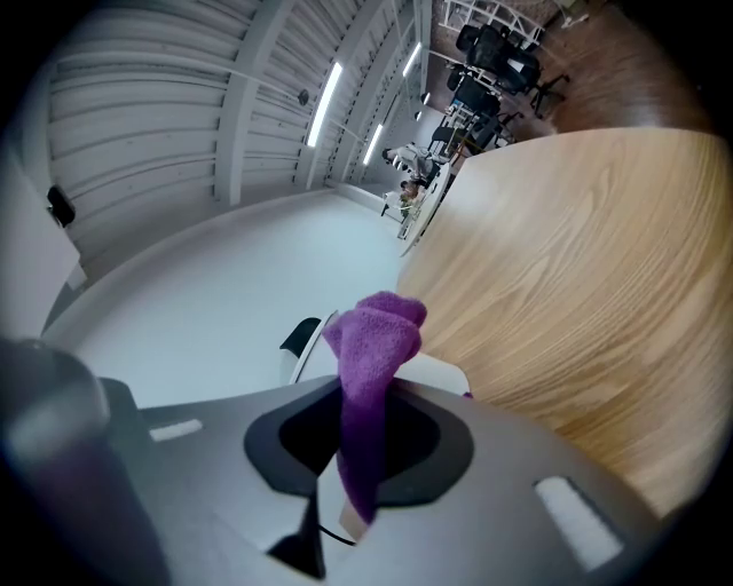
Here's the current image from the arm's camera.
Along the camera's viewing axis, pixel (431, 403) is 6.5 cm out.
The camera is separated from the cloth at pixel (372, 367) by 8.4 cm.
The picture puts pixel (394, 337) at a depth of 8.9 cm.
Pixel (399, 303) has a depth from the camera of 10.4 cm.
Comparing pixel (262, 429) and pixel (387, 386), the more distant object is pixel (387, 386).
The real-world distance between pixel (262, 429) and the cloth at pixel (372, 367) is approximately 5.6 cm.
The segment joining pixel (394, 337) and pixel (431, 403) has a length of 3.7 cm.
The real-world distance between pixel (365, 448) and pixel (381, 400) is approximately 3.4 cm.
